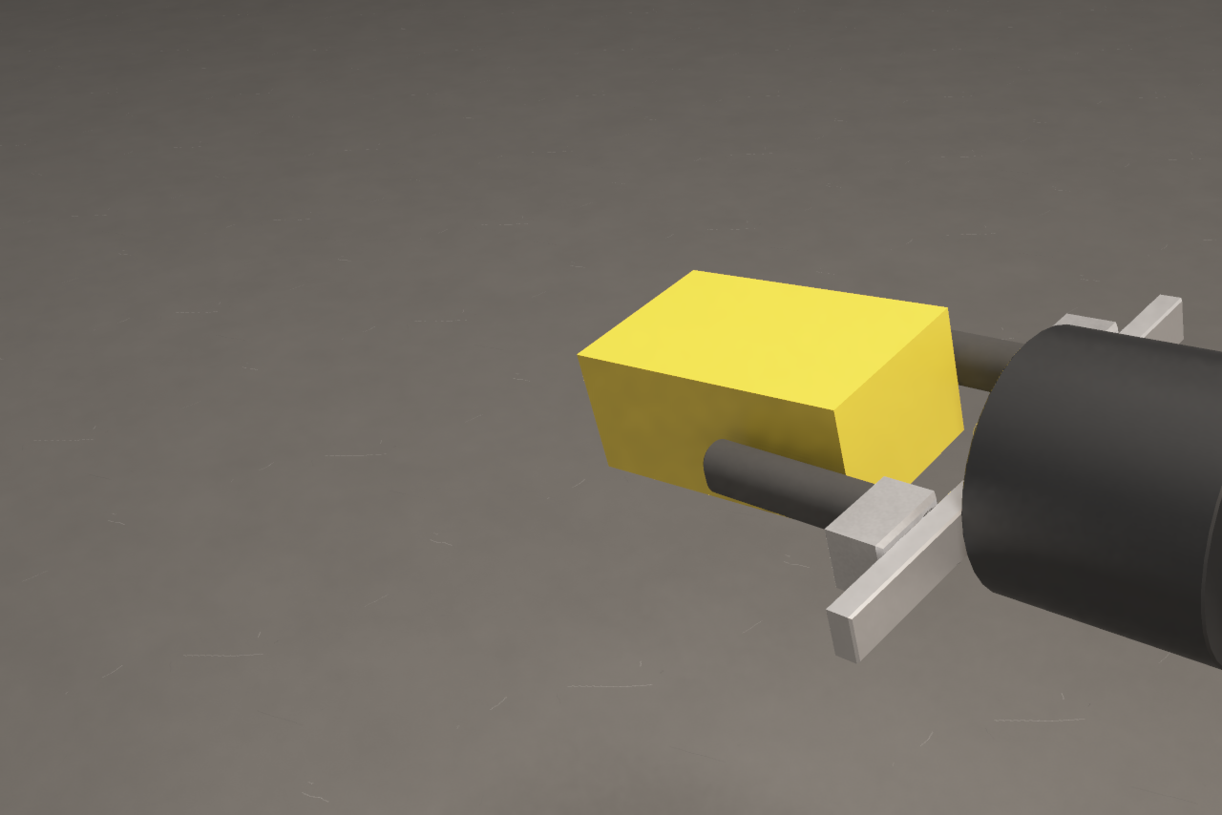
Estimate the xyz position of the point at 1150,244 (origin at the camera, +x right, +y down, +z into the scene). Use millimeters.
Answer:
(431, -130, 1105)

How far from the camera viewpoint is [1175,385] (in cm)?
25.0

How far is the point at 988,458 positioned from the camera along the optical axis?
265mm

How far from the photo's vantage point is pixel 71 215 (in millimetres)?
1282

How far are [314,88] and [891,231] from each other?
2.578 ft

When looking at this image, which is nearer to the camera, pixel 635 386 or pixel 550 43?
pixel 635 386

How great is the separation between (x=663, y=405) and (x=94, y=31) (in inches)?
72.78

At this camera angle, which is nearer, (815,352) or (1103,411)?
(1103,411)

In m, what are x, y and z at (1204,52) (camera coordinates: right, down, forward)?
(0.683, -0.409, 1.593)

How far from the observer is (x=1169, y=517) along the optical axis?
0.787ft

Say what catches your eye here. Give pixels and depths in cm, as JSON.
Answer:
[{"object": "block", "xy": [774, 381], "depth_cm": 31.0}]

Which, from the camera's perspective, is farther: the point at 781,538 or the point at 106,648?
the point at 781,538

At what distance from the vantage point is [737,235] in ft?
3.817

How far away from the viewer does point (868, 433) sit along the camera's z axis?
305 millimetres

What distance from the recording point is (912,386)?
1.032 feet

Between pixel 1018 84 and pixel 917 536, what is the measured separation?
4.454ft

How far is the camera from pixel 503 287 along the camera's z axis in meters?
1.089

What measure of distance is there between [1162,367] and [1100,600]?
1.75 inches
